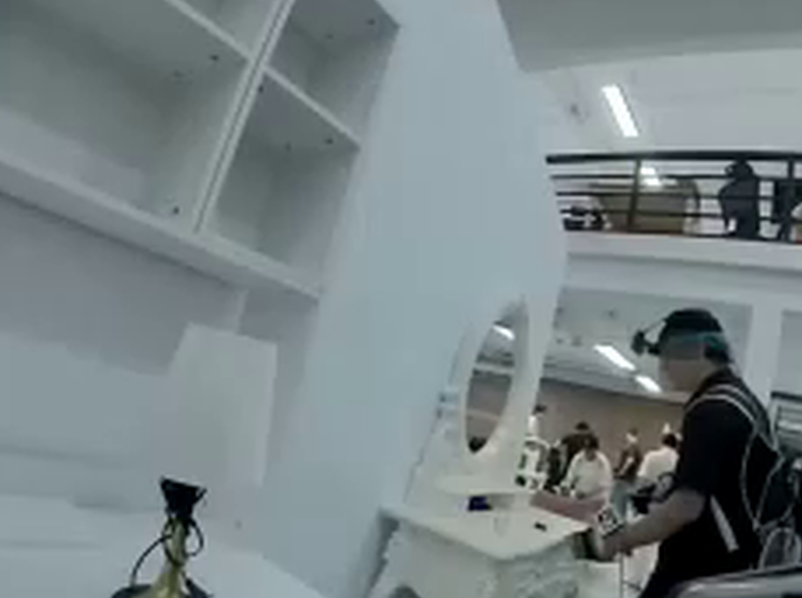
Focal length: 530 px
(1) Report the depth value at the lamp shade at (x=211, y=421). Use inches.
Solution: 22.3 in
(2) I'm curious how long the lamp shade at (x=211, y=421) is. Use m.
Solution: 0.173 m
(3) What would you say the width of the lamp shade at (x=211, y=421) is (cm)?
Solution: 12.0 cm
